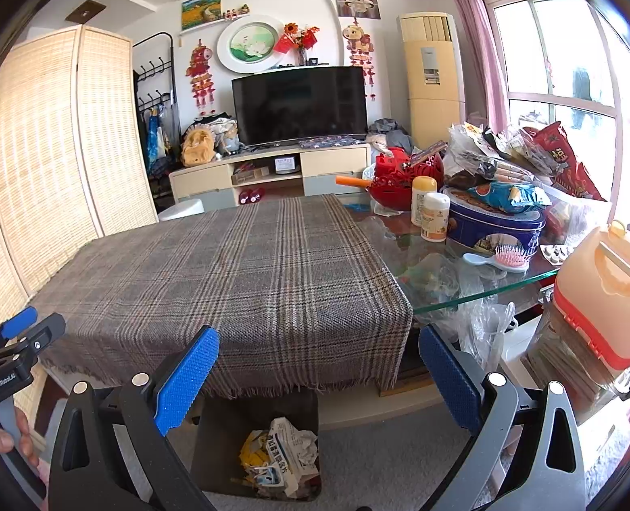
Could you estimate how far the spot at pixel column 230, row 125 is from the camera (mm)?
I'd say 1708 mm.

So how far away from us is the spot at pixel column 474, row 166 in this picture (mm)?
The depth is 374 mm.

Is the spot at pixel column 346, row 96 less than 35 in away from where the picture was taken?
No

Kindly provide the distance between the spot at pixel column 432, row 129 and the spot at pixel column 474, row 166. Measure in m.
Around 1.576 m.

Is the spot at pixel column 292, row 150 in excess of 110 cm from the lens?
Yes

